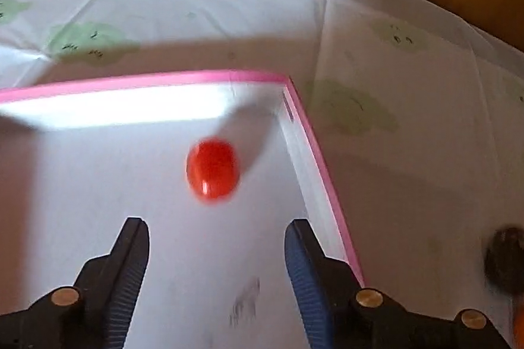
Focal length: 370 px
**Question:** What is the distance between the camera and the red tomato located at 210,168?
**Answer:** 16.8 cm

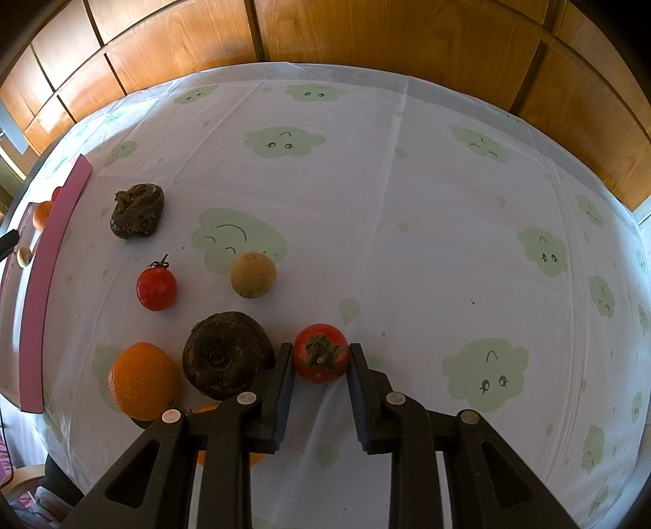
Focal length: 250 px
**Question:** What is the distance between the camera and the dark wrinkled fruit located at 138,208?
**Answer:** 13.6 cm

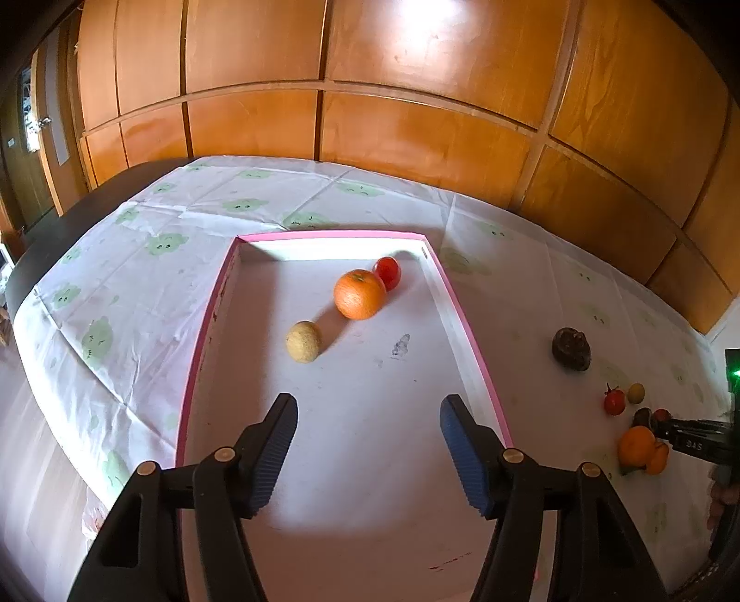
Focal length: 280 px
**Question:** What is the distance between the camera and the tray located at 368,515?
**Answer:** 13.5 cm

